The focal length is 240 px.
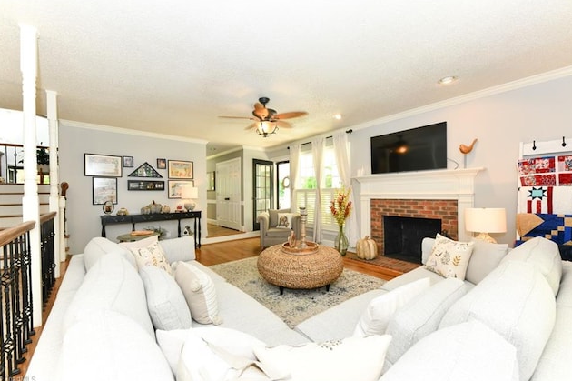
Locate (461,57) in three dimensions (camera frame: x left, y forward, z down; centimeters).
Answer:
(-166, 226, -125)

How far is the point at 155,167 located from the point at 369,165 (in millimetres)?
4316

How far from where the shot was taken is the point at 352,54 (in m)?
2.19

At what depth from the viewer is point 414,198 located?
12.4 feet

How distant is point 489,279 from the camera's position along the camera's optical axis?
3.32ft

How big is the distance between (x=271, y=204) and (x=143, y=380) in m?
6.34

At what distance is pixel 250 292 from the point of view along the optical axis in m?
2.84

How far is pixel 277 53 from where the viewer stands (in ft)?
7.05

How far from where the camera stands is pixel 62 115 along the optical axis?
3868mm

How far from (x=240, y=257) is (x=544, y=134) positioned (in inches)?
176

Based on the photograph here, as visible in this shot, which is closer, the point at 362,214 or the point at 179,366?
the point at 179,366

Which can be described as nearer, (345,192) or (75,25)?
(75,25)

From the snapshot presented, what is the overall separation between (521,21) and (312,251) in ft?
8.61

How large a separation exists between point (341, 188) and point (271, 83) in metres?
2.65

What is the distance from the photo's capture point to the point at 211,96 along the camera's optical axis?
3.07 metres

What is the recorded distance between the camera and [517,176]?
283cm

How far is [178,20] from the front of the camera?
68.3 inches

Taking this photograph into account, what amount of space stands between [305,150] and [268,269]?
3501 mm

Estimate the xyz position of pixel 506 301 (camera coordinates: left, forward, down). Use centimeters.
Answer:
(-74, 81, 37)

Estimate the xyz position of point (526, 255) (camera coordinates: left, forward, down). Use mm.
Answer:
(-1413, 1408, 378)

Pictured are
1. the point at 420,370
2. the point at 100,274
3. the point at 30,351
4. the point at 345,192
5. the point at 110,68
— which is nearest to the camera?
the point at 420,370

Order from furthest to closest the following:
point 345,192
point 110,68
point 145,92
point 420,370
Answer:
point 345,192 > point 145,92 > point 110,68 > point 420,370
